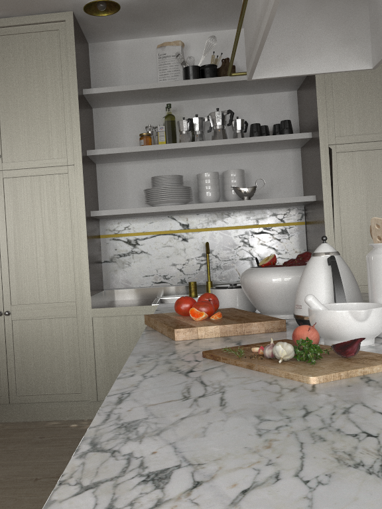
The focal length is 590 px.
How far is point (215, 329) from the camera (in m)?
1.64
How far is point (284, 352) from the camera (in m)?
1.02
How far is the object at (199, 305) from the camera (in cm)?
166.4
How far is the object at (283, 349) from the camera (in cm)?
109.7
